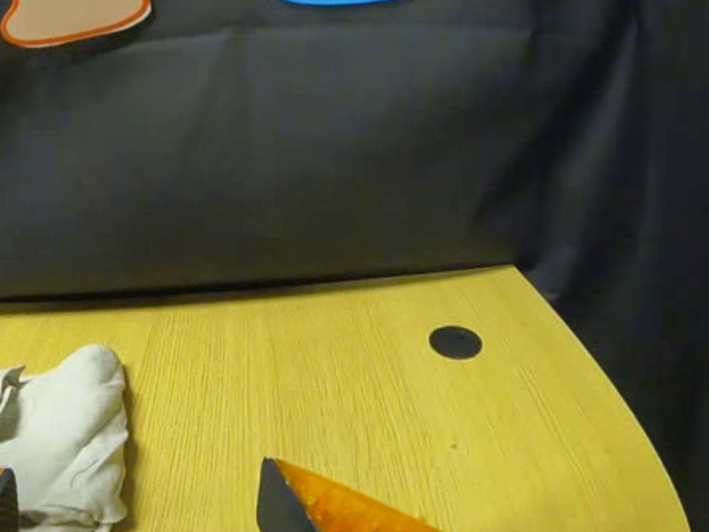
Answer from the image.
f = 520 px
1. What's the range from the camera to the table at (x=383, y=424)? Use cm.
42.6 cm.
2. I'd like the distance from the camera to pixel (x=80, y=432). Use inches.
13.3 in.
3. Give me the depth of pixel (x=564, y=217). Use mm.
625 mm.
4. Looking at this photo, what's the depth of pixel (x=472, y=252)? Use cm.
62.9 cm.
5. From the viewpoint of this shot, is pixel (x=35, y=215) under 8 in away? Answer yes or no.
No.
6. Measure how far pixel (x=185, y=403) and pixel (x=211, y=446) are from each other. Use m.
0.063 m.
